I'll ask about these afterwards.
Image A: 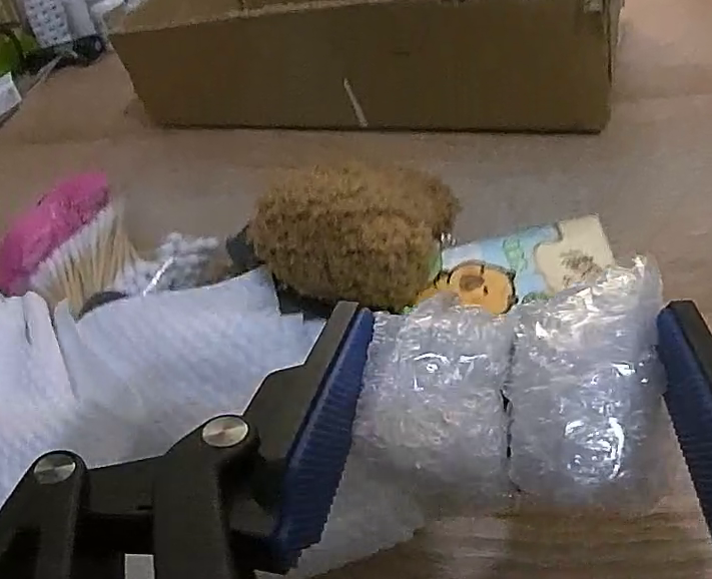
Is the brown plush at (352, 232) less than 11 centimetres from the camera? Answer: No.
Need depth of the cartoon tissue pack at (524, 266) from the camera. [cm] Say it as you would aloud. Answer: Seventeen centimetres.
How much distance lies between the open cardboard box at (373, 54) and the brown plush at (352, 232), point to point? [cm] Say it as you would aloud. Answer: Eleven centimetres.
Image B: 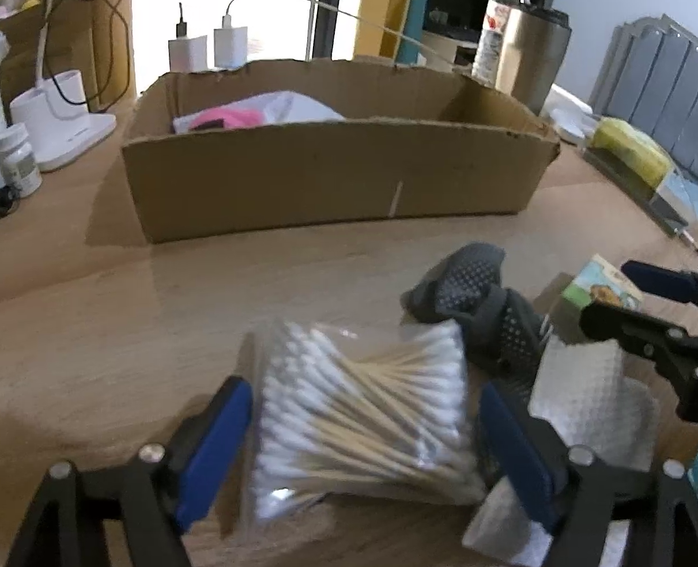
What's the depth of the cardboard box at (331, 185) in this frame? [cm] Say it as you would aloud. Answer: Eighteen centimetres.
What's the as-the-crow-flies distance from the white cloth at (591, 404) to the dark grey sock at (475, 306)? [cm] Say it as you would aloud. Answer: Six centimetres.
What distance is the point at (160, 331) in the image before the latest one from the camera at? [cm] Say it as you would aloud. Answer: Seventeen centimetres.
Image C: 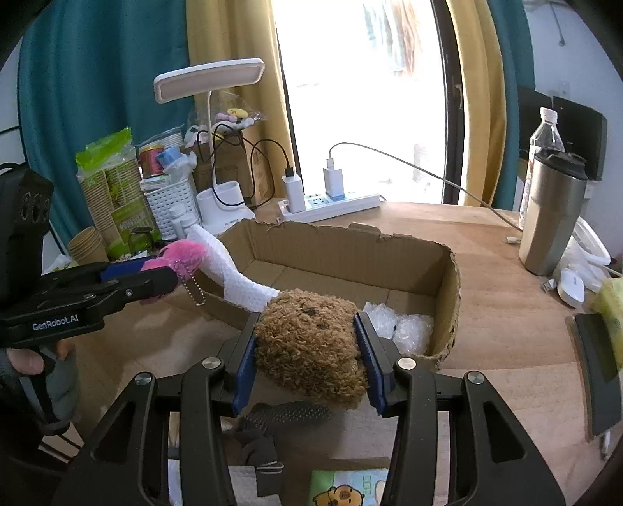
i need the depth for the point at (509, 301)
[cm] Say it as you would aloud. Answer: Twenty-one centimetres.
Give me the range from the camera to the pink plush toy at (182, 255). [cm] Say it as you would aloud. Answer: Seventeen centimetres.
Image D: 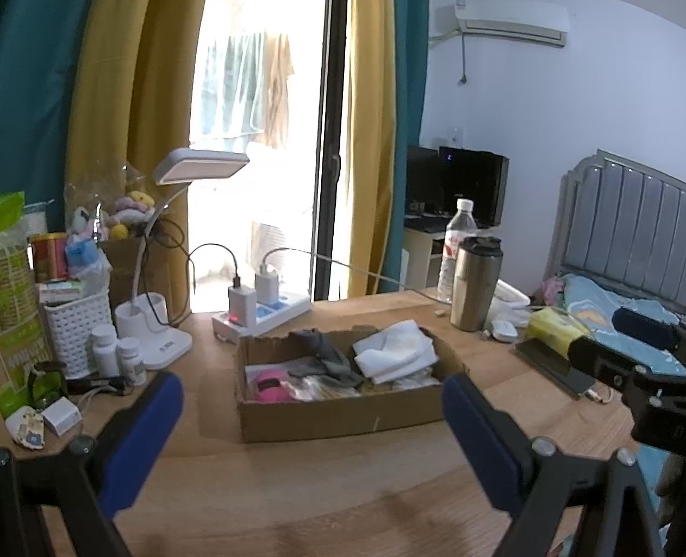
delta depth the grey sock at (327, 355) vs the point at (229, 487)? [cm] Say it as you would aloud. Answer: Fourteen centimetres.
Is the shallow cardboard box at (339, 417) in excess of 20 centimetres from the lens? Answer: Yes.
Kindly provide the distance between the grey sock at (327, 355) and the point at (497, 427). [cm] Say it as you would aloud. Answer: Thirty-three centimetres.
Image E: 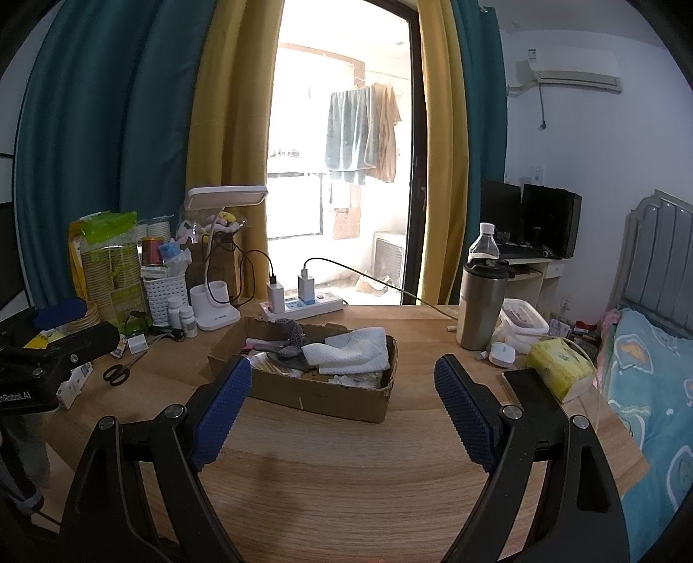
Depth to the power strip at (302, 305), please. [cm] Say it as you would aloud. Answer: Sixty centimetres.
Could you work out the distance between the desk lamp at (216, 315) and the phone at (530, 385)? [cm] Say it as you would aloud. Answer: Sixty-four centimetres.
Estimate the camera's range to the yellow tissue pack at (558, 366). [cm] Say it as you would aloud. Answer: Thirty-one centimetres.
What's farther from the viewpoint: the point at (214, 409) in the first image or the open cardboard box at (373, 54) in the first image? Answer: The open cardboard box at (373, 54) in the first image.
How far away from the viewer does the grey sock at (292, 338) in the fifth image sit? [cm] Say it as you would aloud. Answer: Forty-one centimetres.
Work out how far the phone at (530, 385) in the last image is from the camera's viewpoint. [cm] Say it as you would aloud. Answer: Thirty-three centimetres.
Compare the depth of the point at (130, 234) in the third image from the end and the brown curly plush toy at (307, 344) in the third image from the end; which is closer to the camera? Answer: The brown curly plush toy at (307, 344) in the third image from the end.
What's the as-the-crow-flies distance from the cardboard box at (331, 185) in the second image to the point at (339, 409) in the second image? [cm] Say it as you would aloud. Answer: Twelve centimetres.
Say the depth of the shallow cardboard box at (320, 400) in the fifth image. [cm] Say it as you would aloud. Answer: Thirty-one centimetres.
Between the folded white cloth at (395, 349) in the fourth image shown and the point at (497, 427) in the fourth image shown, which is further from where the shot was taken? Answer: The folded white cloth at (395, 349) in the fourth image shown.
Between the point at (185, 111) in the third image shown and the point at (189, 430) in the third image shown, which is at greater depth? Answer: The point at (185, 111) in the third image shown.
